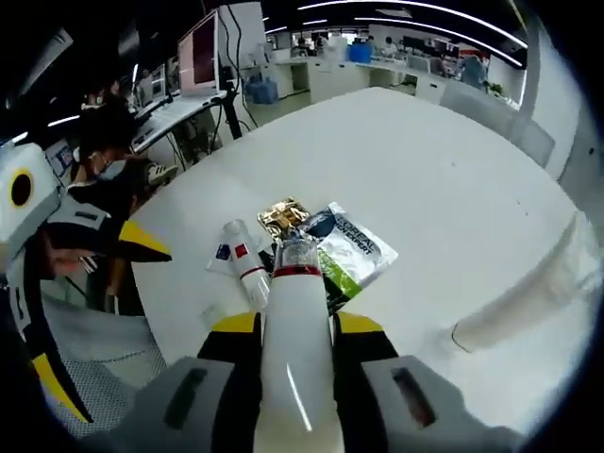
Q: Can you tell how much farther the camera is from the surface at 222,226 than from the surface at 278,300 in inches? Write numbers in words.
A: seven inches
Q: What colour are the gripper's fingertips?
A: The gripper's fingertips are yellow.
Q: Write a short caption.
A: A robot gripper holds a bottle over a table scattered with small packets in a busy workspace.
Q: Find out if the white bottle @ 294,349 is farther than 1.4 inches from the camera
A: yes
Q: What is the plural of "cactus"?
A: Cacti or cactuses
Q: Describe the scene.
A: A fisheye view shows a gripper with a white cylindrical container between its fingers, above a pale table with a few packets and a small tube on it. Another gripper-like device is at the left, and a rolled, pale tube-like object lies at the right. Behind them is a large indoor workspace with people, screens and strip lights.
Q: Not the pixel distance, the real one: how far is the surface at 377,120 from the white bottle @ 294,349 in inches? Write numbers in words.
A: twenty-three inches
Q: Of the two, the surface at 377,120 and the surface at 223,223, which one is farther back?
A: the surface at 377,120
